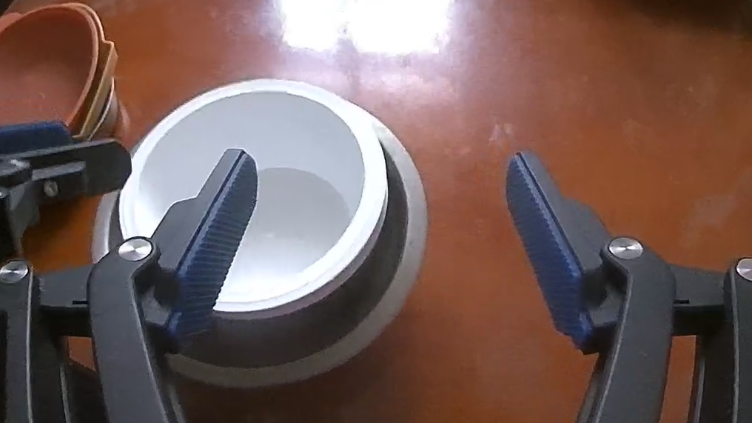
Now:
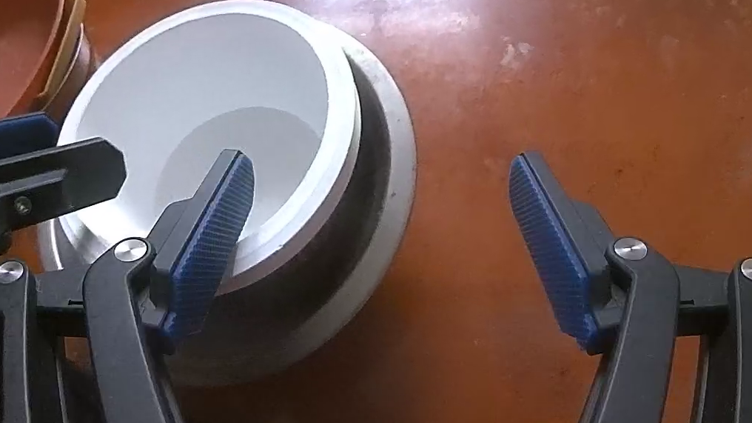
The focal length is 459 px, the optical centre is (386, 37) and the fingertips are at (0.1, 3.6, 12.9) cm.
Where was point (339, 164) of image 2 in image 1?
[372, 226]
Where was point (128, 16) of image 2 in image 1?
[151, 70]
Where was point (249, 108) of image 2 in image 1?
[284, 169]
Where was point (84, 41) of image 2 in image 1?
[114, 92]
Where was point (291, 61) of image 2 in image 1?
[327, 135]
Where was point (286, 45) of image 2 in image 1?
[325, 122]
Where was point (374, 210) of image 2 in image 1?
[392, 260]
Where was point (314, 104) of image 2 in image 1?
[349, 174]
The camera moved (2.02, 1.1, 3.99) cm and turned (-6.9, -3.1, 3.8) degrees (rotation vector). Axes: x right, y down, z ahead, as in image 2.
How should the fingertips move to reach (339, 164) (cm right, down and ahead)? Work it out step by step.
Match in image 1: (372, 226)
Lens distortion: small
Without the rotation = (372, 226) rotated by (6.9, 3.1, -3.8) degrees = (407, 164)
Shift in x = 407 - 339 = 68 px
Pixels from centre = 407 - 386 = 21 px
Depth = (focal length * move right - pixels from centre * move ahead) / shift = (459 * 2.02 - 21 * 3.99) / 68 = (927.18 - 83.79) / 68 = 843.39 / 68 = 12.4 cm
Right of the camera = (x - centre x) * depth / focal length = (339 - 386) * 12.4 / 459 = -1.3 cm
Down from the camera = (y - centre y) * depth / focal length = (164 - 37) * 12.4 / 459 = 3.4 cm
From the fingertips = (right, down, depth) - fingertips = (-1.3, 3.4, 12.4) - (0.1, 3.6, 12.9) = (-1.4, -0.2, -0.5) cm
Between the fingers? yes
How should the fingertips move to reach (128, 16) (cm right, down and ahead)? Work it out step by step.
Match in image 1: (151, 70)
Lens distortion: too large to triangulate
Estimated depth: about 27.9 cm
Right of the camera: about -17.7 cm
Down from the camera: about -1.4 cm
From the fingertips = (right, down, depth) - fingertips = (-17.7, -1.4, 27.9) - (0.1, 3.6, 12.9) = (-17.8, -5.0, 15.0) cm
Between the fingers? no
